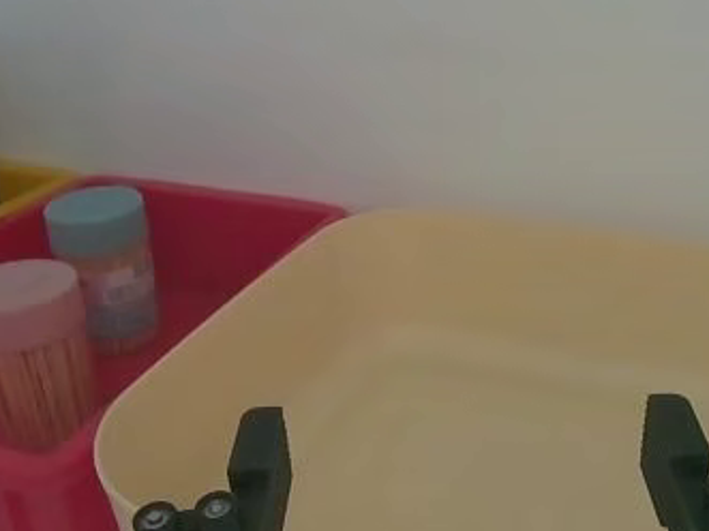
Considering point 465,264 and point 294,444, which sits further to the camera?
point 465,264

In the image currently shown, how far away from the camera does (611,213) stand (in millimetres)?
415

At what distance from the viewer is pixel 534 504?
35.2 centimetres

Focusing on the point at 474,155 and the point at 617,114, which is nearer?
the point at 617,114

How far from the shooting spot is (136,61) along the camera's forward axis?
504 millimetres

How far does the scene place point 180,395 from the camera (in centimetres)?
31.6

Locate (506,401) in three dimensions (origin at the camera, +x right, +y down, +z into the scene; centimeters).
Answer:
(7.6, 6.8, 41.6)

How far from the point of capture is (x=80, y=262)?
0.440m

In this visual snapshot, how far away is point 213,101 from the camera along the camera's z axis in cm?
49.4

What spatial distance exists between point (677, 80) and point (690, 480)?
274 millimetres

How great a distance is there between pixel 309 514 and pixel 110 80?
29.8 cm

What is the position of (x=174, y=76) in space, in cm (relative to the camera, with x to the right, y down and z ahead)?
(-10.3, -10.9, 49.7)

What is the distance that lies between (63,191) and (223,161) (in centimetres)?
9.5

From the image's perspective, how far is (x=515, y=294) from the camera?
434mm

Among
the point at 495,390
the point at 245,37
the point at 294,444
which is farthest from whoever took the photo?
the point at 245,37

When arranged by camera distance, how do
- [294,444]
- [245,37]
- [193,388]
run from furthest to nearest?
[245,37] → [294,444] → [193,388]

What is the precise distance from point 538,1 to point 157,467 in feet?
0.872

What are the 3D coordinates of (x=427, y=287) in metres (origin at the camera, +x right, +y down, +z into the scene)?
(0.040, 0.012, 0.454)

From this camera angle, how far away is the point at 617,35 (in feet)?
1.253

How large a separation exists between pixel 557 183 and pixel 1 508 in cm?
28.5

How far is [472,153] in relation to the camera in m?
0.436

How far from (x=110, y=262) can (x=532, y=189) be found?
0.720 feet
